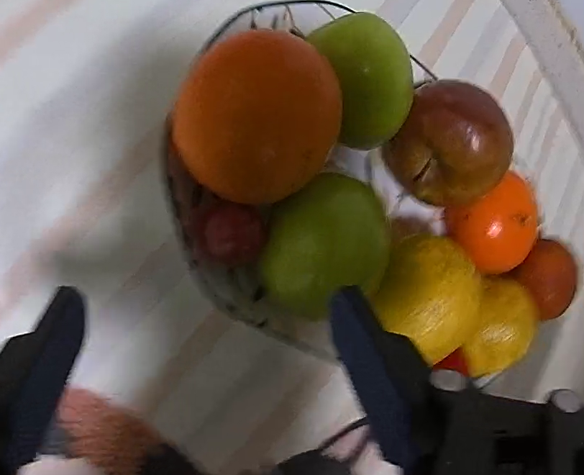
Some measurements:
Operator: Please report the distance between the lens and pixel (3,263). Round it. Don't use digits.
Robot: Fifteen centimetres
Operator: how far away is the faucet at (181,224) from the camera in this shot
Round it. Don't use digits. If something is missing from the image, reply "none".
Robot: none
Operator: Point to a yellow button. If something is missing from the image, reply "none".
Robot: none
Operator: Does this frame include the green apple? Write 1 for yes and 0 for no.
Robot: 1
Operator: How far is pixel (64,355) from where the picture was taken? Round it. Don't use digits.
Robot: Nine centimetres
